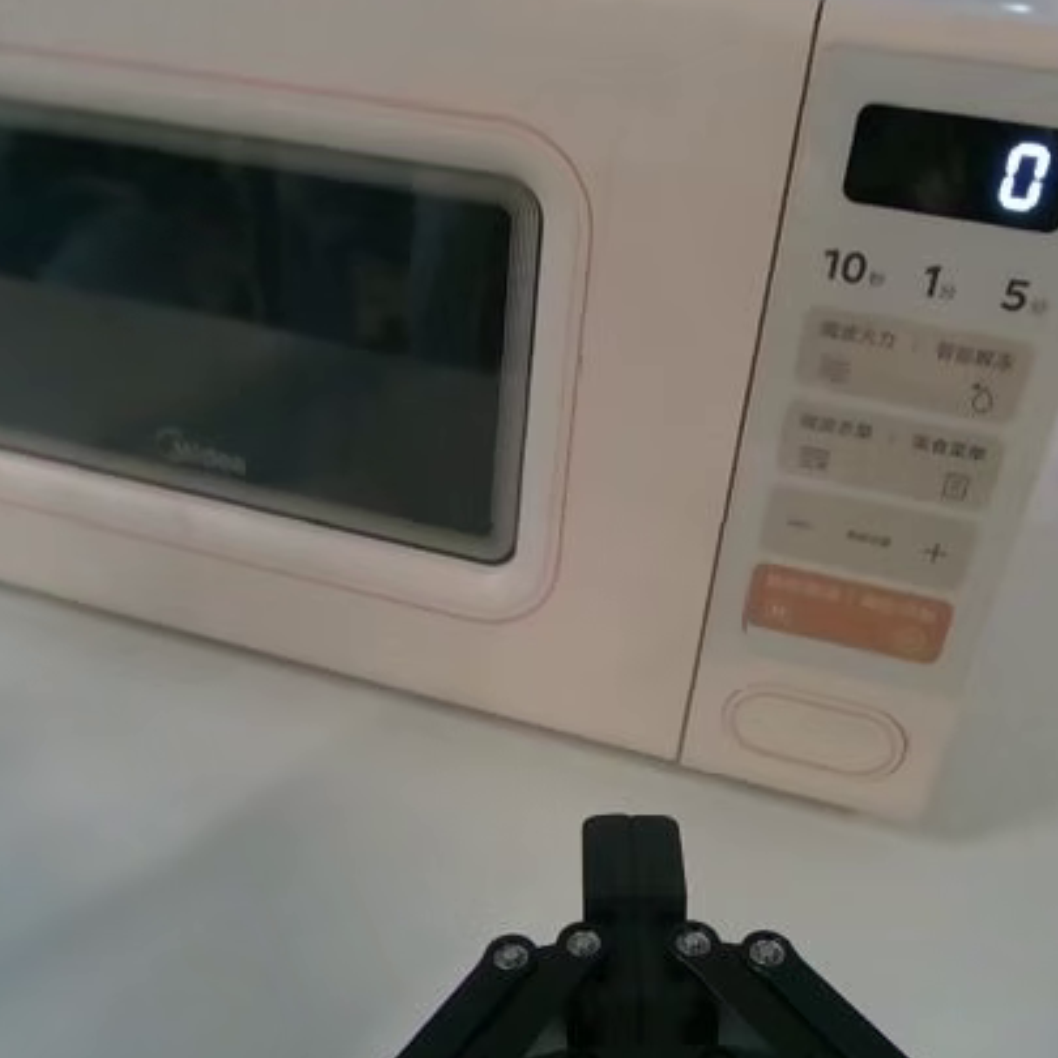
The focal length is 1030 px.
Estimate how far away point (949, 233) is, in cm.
25.2
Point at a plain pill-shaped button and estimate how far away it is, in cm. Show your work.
Pixel: (816, 735)
Endpoints: (724, 709), (905, 753)
Apparent size = √((905 − 724)² + (753 − 709)²) = 186 px
Actual size ≈ 5.7 cm
Distance from the camera = focal length × actual size / apparent size = 1030 × 5.7 / 186 = 31.6 cm
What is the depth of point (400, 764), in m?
0.354
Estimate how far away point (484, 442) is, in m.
0.321
